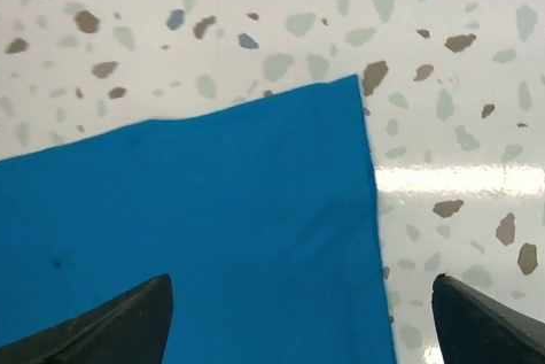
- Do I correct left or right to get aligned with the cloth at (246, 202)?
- Left.
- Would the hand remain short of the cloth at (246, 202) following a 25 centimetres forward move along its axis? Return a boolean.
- False
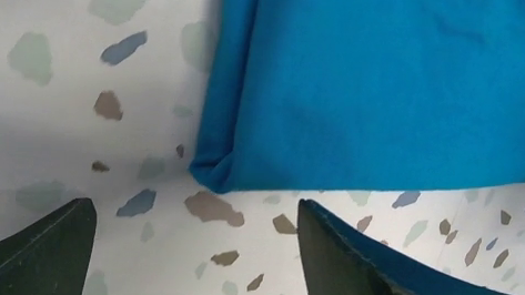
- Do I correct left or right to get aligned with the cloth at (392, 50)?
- Right.
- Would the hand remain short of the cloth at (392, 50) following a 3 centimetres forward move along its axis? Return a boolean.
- True
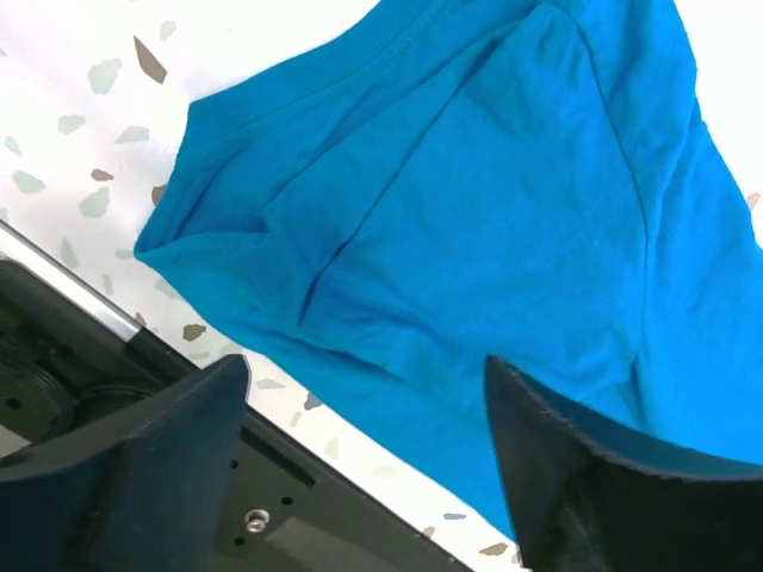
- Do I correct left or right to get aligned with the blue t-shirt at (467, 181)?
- Right.
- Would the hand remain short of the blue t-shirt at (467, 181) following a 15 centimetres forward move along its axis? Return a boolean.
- False
